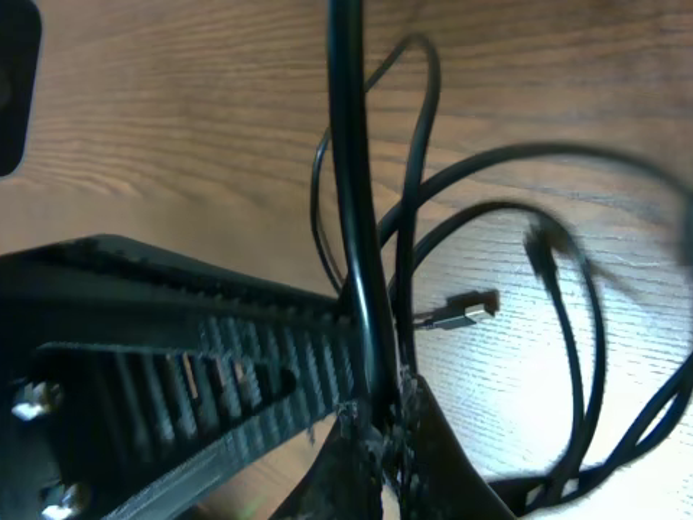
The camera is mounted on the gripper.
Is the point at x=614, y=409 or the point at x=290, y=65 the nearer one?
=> point at x=614, y=409
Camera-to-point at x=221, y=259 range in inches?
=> 16.0
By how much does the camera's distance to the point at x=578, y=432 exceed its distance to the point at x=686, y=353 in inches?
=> 1.7
